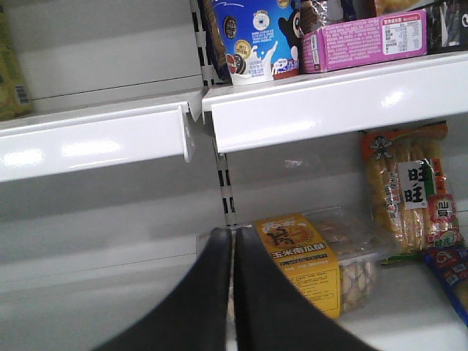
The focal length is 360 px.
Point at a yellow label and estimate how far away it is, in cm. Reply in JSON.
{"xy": [293, 243], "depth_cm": 43.7}
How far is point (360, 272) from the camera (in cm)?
41.0
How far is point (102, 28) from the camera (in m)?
0.531
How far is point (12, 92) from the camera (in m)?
0.497
